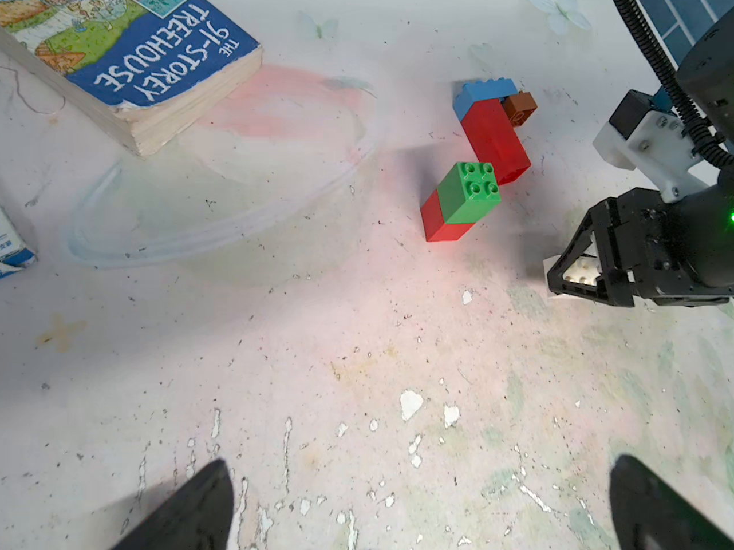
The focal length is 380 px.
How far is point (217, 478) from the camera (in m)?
0.09
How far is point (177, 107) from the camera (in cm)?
28.0
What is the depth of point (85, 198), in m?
0.26
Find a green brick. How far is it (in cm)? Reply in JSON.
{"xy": [469, 195], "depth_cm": 28.9}
